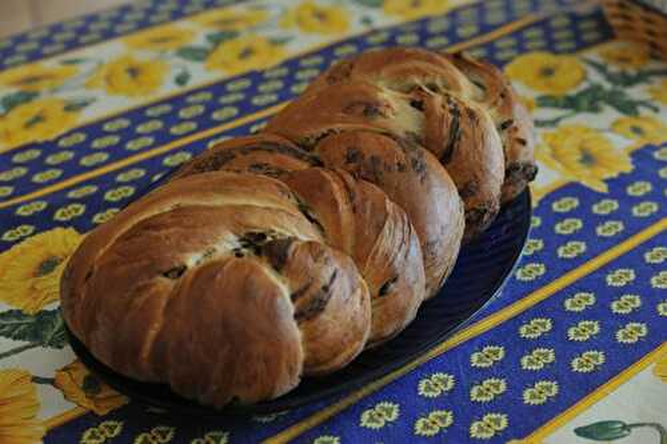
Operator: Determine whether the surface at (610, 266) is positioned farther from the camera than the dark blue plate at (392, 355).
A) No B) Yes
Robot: B
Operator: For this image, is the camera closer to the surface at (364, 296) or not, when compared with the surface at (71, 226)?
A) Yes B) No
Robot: A
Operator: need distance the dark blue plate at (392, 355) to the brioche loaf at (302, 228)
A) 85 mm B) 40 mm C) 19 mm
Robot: A
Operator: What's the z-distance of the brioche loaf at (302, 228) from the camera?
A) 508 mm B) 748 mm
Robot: B
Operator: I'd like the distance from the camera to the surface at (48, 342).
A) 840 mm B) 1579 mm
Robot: A
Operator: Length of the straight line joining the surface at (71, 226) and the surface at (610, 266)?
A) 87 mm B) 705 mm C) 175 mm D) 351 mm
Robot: D
